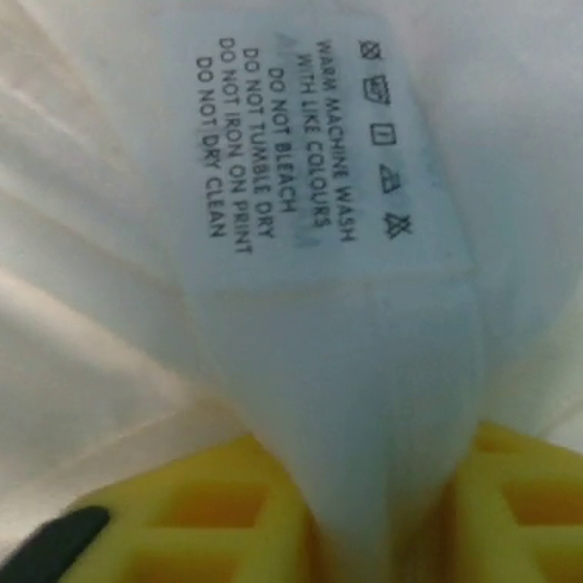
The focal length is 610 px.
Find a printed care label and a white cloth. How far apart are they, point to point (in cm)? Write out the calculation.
Printed care label: at (310, 181), depth ~ 6.5 cm
White cloth: at (45, 367), depth ~ 7.2 cm
Gap across the image ~ 3.9 cm
Depth gap = 7.2 - 6.5 = 0.7 cm
Total distance = sqrt(gap across the image**2 + depth gap**2) = sqrt(3.9**2 + 0.7**2) = 4.0 cm
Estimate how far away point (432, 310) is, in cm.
6.6
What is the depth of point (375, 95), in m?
0.067
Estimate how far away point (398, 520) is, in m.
0.067
